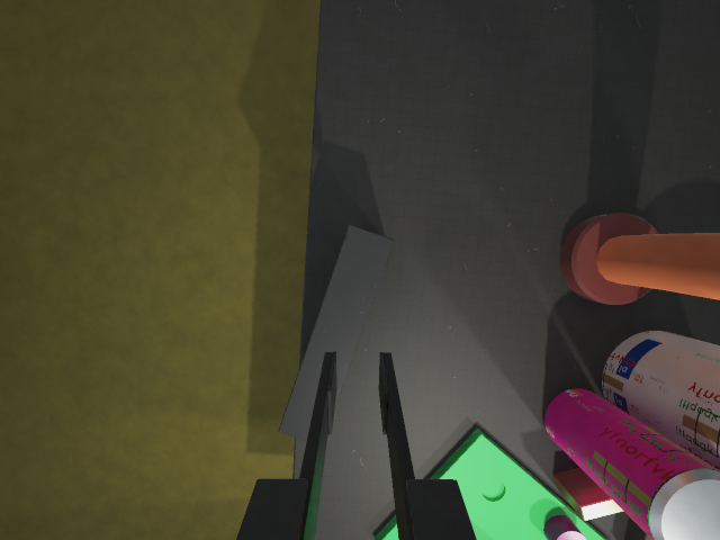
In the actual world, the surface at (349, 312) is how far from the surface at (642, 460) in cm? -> 24
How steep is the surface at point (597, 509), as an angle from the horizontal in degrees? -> 1
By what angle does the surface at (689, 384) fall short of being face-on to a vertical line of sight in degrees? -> 90
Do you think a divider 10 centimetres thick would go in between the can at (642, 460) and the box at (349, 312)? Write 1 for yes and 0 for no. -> 1
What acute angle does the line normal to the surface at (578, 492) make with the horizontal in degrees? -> 0
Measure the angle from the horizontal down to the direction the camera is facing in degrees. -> 86
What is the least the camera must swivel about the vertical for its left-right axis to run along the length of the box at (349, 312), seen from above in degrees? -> 71
